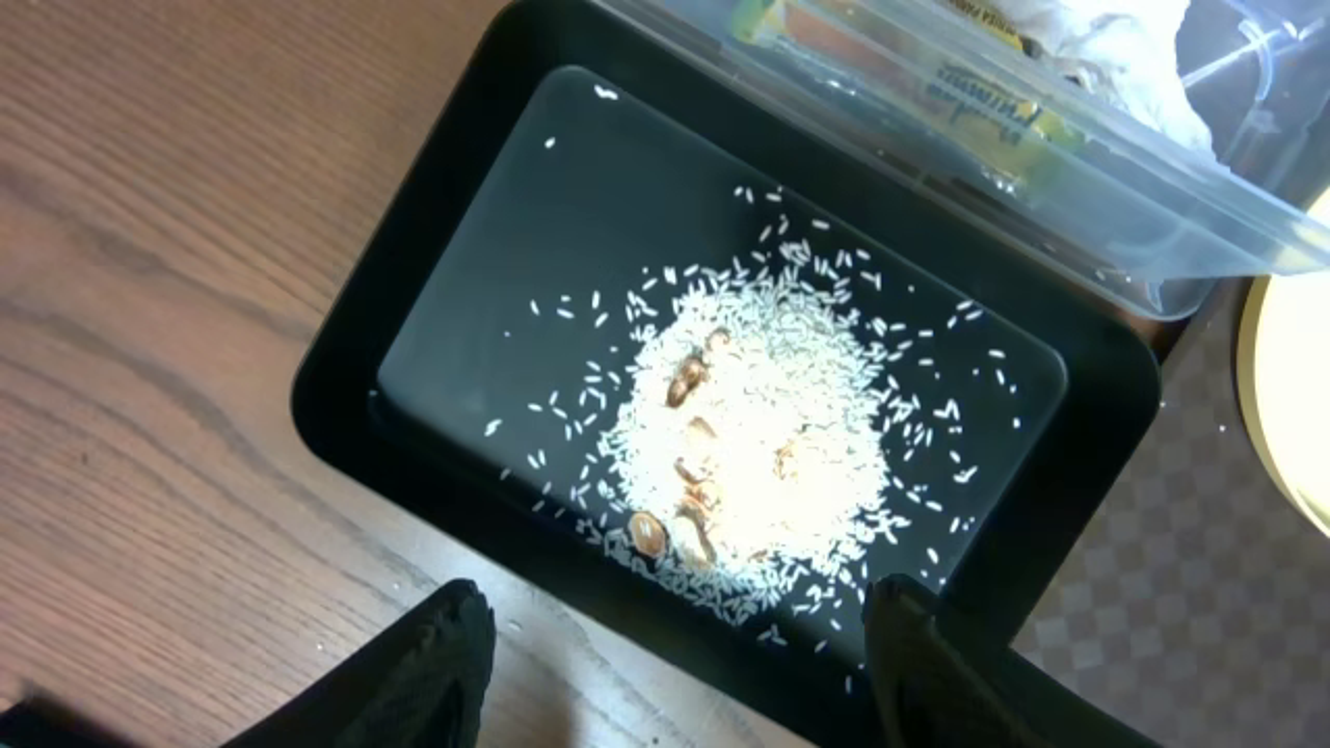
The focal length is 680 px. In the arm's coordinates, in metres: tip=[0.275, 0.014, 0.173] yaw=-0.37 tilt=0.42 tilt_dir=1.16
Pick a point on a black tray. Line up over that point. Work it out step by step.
Black tray: at (412, 372)
Going straight down, the gripper lands at: (661, 441)
Error right in the image: about -0.102 m
Error up in the image: about 0.027 m
Image right, in the arm's axes = (cos(yaw), sin(yaw)) = (cos(-0.37), sin(-0.37)) = (0.932, -0.362)
Image up, in the arm's axes = (-sin(yaw), cos(yaw)) = (0.362, 0.932)
Move = error right * image right + error up * image up = -0.102 * (0.932, -0.362) + 0.027 * (0.362, 0.932) = (-0.085, 0.062) m
New position = tip + move = (0.275, 0.014) + (-0.085, 0.062) = (0.190, 0.076) m
Length of the move = sqrt((-0.085)^2 + 0.062^2) = 0.105 m
Lined up to begin with (within 0.02 m)? 0.105 >= 0.02, so no
